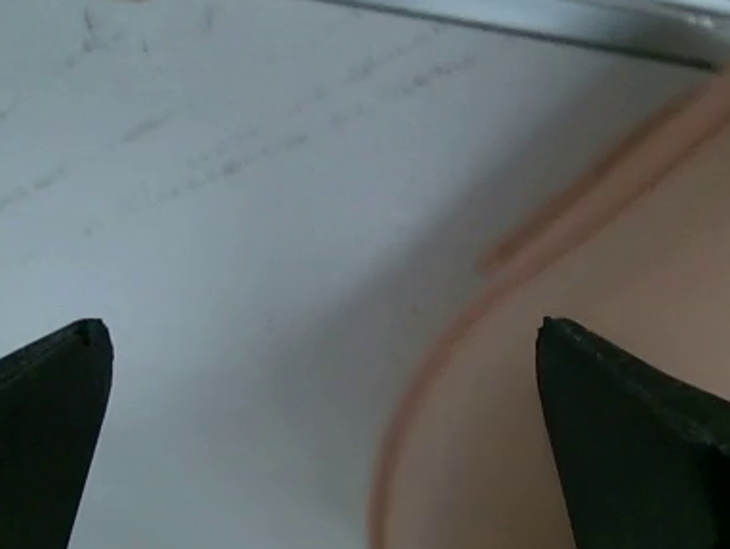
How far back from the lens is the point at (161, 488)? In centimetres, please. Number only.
31.8
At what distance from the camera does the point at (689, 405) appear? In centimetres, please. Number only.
9.6
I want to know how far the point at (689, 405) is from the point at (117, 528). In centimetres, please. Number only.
27.7
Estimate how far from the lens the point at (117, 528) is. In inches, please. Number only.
12.3
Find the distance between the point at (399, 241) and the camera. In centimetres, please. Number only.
34.6
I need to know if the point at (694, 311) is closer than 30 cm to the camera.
Yes.
